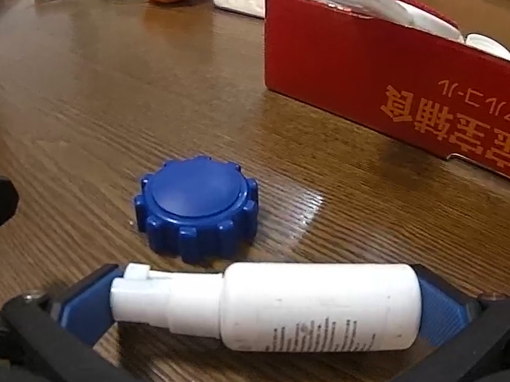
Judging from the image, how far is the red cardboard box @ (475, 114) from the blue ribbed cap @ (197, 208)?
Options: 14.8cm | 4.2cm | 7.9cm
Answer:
14.8cm
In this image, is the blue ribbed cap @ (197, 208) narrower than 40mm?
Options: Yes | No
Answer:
No
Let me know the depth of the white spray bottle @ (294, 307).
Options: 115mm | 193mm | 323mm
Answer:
115mm
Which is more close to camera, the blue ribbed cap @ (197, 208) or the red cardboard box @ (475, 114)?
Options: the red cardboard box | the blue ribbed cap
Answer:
the blue ribbed cap
